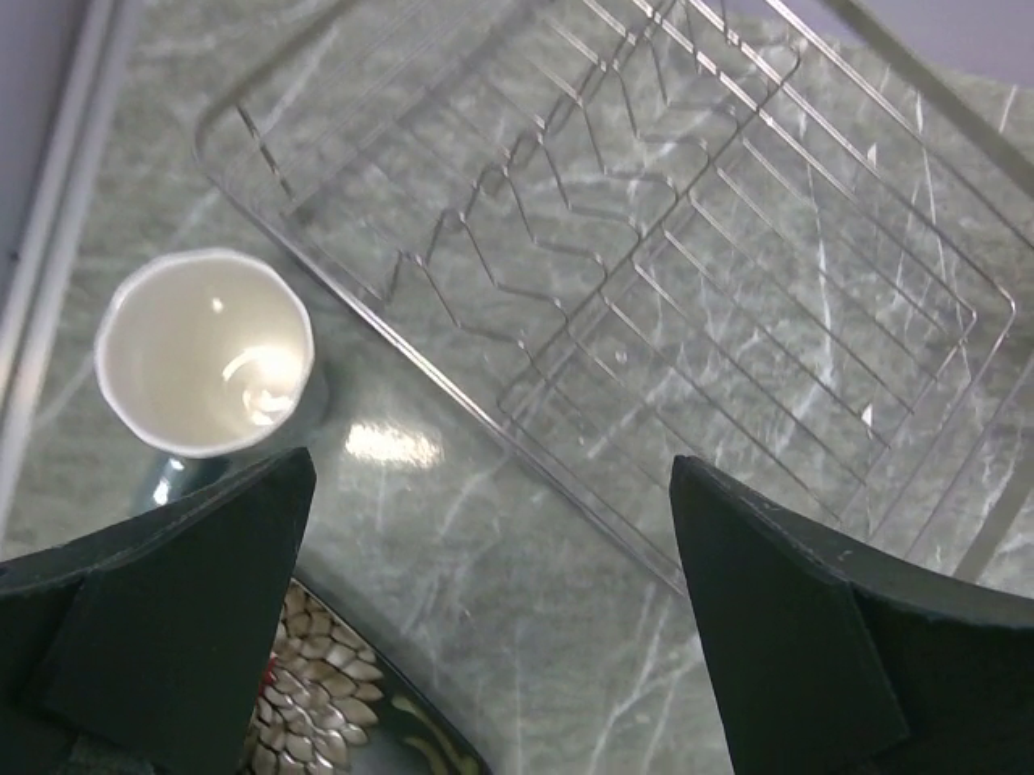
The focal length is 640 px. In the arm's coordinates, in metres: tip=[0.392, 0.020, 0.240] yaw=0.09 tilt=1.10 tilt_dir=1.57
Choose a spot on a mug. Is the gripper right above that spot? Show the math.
Mug: pixel (204, 349)
Where the gripper would land: (432, 500)
Error right in the picture ≈ -0.117 m
Error up in the picture ≈ 0.068 m
Picture right, in the arm's axes = (cos(yaw), sin(yaw)) = (cos(0.09), sin(0.09)) = (0.996, 0.090)
Picture up, in the arm's axes = (-sin(yaw), cos(yaw)) = (-0.090, 0.996)
Move = error right · picture right + error up · picture up = -0.117 · (0.996, 0.090) + 0.068 · (-0.090, 0.996) = (-0.123, 0.057) m
Goal = tip + move = (0.392, 0.020) + (-0.123, 0.057) = (0.269, 0.077) m
Length of the move = √((-0.123)² + 0.057²) = 0.136 m
Lined up (within 0.02 m)? 0.136 ≥ 0.02, so no
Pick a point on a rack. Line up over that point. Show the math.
Rack: pixel (648, 244)
Where the gripper would land: (432, 500)
Error right in the picture ≈ 0.134 m
Error up in the picture ≈ 0.170 m
Picture right, in the arm's axes = (cos(yaw), sin(yaw)) = (cos(0.09), sin(0.09)) = (0.996, 0.090)
Picture up, in the arm's axes = (-sin(yaw), cos(yaw)) = (-0.090, 0.996)
Move = error right · picture right + error up · picture up = 0.134 · (0.996, 0.090) + 0.170 · (-0.090, 0.996) = (0.118, 0.181) m
Goal = tip + move = (0.392, 0.020) + (0.118, 0.181) = (0.510, 0.201) m
Length of the move = √(0.118² + 0.181²) = 0.216 m
Lined up before moving (within 0.02 m)? 0.216 ≥ 0.02, so no
